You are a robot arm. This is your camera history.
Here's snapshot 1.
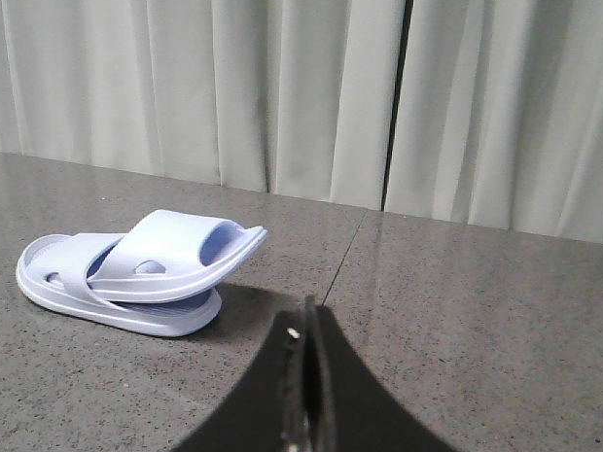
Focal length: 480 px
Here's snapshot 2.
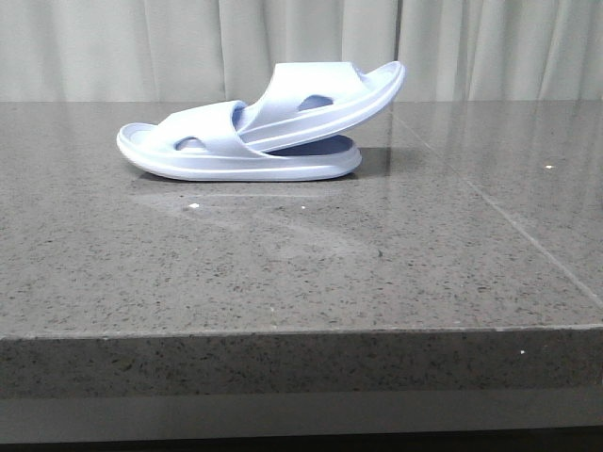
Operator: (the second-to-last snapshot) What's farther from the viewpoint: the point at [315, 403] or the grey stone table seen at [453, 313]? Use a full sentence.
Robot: Ranking the point at [315, 403] and the grey stone table seen at [453, 313] by depth, the farther comes out as the grey stone table seen at [453, 313].
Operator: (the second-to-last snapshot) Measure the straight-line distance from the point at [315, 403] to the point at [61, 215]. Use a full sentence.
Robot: The straight-line distance between the point at [315, 403] and the point at [61, 215] is 27.6 inches.
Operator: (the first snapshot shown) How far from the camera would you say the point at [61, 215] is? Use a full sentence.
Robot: Seen from the camera, the point at [61, 215] lies at a depth of 27.3 inches.
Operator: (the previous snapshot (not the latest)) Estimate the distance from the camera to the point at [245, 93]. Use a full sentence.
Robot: From where the picture was taken, the point at [245, 93] is about 30.5 inches away.
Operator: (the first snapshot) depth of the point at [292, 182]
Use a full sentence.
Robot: The camera is separated from the point at [292, 182] by 32.4 inches.
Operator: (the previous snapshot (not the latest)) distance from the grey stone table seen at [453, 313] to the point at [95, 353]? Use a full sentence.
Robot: distance from the grey stone table seen at [453, 313] to the point at [95, 353] is roughly 14.0 inches
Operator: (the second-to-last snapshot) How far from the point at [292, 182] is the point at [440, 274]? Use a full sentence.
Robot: The point at [440, 274] and the point at [292, 182] are 12.8 inches apart.
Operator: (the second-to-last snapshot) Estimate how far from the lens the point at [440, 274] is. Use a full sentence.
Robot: Seen from the camera, the point at [440, 274] lies at a depth of 23.4 inches.
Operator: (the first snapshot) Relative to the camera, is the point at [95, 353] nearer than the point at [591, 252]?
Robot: Yep
